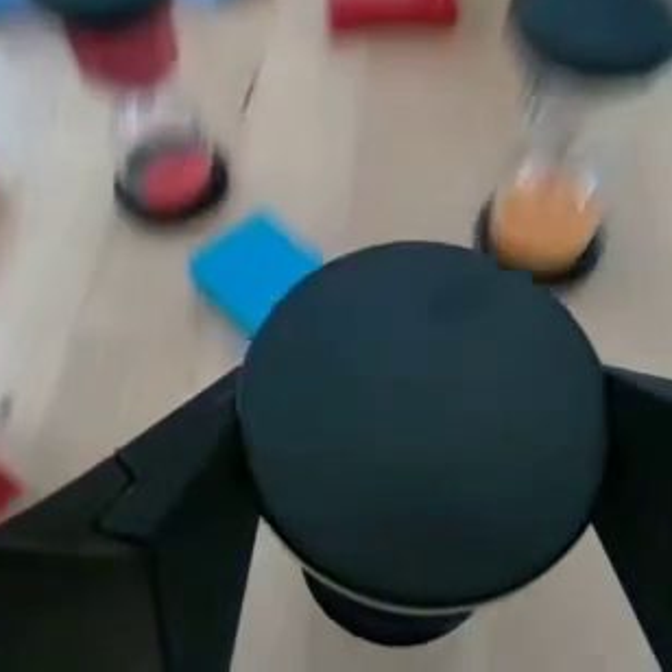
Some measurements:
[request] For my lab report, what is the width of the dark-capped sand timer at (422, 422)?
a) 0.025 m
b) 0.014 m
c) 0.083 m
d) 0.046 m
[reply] d)
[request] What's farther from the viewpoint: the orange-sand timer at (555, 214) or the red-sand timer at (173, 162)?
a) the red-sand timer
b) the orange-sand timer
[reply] a)
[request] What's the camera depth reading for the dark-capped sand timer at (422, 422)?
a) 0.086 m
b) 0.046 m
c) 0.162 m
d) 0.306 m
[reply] a)
